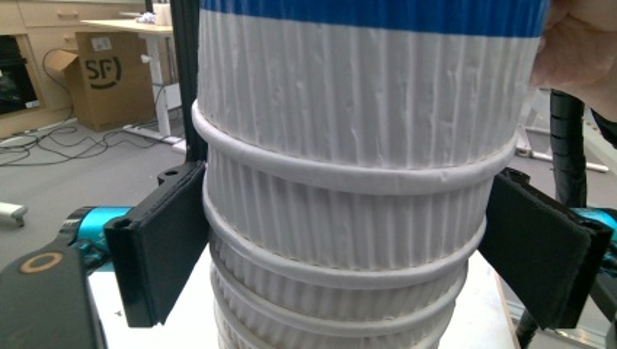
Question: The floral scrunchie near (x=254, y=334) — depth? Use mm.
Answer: I can't answer that: there isn't a floral scrunchie in the photo.

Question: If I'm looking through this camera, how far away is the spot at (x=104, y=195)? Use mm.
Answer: 1578 mm

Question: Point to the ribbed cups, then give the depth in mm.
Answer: (x=349, y=218), 53 mm

